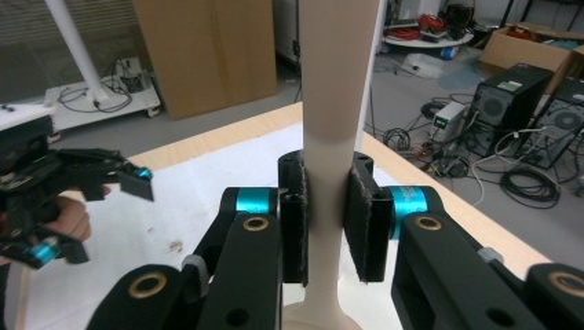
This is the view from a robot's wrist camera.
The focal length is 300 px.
depth of point 145,24:
1.52 m
depth of point 207,129:
1.80 m
depth of point 473,57:
2.55 m
